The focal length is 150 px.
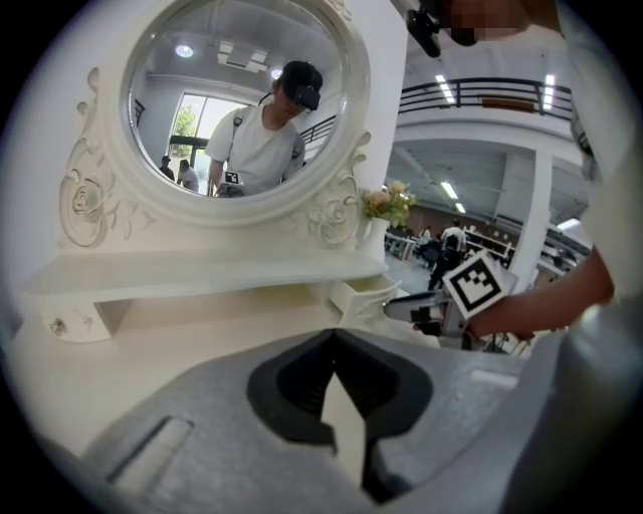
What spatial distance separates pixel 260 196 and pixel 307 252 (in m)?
0.169

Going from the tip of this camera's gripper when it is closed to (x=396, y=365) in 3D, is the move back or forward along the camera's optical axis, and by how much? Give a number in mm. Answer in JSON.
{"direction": "back", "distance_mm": 55}

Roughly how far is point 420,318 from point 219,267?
339 millimetres

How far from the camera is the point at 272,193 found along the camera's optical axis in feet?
0.904

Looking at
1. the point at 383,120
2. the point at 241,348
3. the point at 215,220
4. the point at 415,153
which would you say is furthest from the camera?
the point at 415,153

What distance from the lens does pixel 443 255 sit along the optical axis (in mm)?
2176

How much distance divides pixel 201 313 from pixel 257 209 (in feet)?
0.727

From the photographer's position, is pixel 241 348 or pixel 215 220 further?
pixel 215 220

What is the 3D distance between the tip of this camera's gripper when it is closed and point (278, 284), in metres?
0.151

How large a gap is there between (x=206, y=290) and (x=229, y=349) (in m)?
0.096

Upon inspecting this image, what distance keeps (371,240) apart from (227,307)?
42.5 cm

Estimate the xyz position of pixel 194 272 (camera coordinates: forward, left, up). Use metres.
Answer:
(0.181, 0.195, -0.027)

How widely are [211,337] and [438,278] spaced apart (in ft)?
9.968

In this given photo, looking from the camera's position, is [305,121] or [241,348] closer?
[241,348]

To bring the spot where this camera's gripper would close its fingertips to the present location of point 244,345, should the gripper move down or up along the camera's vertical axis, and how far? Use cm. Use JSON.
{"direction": "down", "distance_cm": 8.8}

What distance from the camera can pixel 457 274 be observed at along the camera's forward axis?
17.1 centimetres

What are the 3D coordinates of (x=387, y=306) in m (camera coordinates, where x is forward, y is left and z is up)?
(0.278, -0.118, -0.103)

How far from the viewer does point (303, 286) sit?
388 millimetres

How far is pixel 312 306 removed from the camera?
0.327m

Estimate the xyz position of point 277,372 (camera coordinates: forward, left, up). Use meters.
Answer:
(0.053, 0.021, -0.051)

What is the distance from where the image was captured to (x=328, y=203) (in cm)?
35.7

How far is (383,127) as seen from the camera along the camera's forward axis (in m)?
0.393

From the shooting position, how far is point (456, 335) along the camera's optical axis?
0.164 metres

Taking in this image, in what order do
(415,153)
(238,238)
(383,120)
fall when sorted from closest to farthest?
(238,238), (383,120), (415,153)

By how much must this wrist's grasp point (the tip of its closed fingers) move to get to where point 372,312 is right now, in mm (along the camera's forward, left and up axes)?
(195, -88, -72)

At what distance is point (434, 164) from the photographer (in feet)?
9.494
